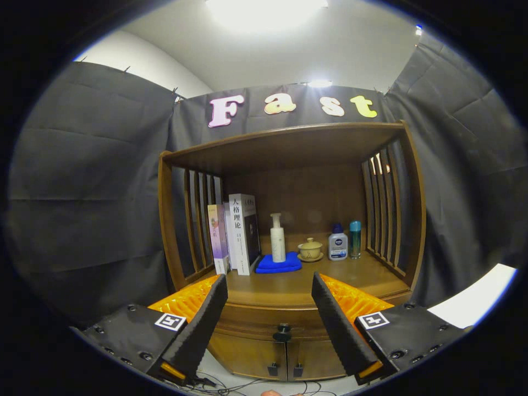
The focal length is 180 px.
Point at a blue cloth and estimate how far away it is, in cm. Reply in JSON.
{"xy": [269, 267], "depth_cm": 48.9}
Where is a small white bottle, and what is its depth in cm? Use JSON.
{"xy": [276, 231], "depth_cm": 55.2}
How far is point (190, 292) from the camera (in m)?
0.105
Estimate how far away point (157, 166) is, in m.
0.976
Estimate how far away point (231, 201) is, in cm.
48.6
